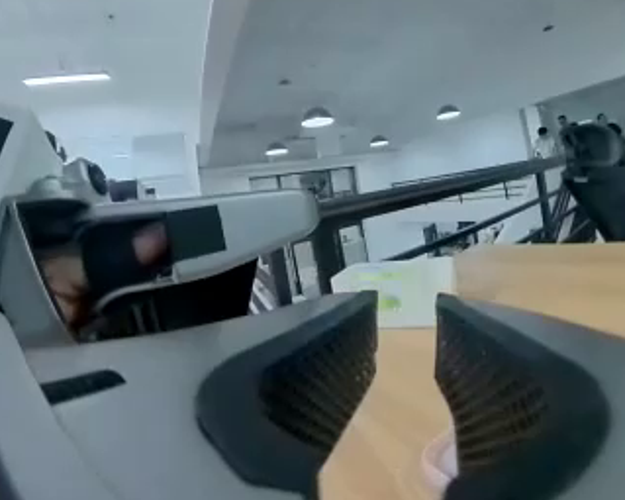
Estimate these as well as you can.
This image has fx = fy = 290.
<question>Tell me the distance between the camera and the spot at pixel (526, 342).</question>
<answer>6.9 cm</answer>
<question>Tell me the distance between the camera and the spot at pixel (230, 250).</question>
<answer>13.5 cm</answer>
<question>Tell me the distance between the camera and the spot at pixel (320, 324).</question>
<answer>9.8 cm</answer>
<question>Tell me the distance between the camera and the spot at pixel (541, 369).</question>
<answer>6.0 cm</answer>
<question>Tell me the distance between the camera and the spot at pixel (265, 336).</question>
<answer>8.6 cm</answer>
